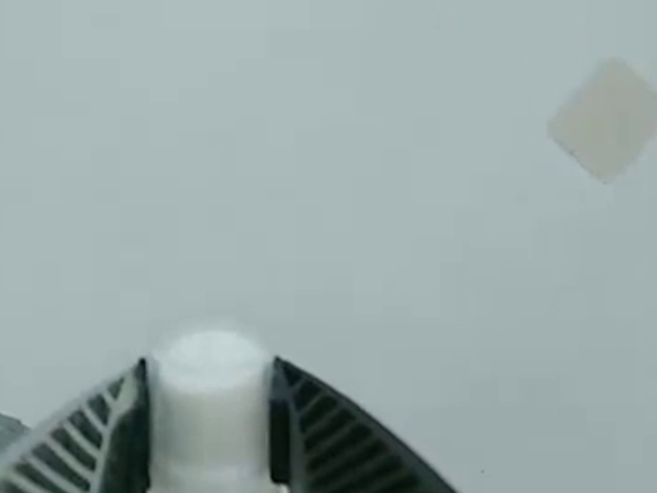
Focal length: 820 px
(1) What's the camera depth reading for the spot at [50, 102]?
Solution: roughly 46.4cm
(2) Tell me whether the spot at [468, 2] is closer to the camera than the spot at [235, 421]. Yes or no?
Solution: no
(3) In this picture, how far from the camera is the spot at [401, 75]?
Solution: roughly 49.2cm
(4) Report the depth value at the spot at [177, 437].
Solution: roughly 12.5cm
